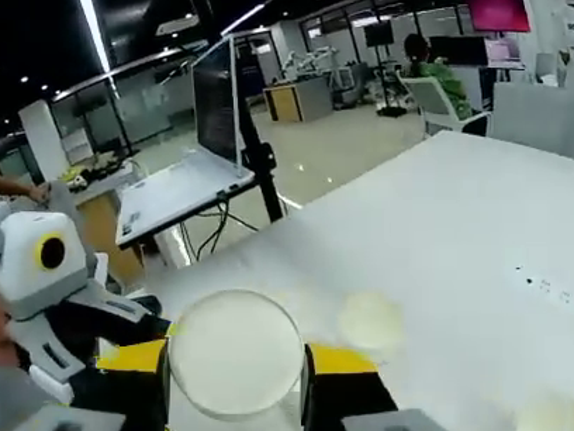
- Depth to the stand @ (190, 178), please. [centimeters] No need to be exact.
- 60 centimeters
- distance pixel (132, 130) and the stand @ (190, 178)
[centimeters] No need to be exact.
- 523 centimeters
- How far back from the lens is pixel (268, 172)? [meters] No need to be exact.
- 0.68 meters
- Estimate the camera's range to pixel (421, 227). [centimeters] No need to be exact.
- 53 centimeters
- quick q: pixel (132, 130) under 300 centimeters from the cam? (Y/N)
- N
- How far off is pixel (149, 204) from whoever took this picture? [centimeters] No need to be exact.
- 54 centimeters
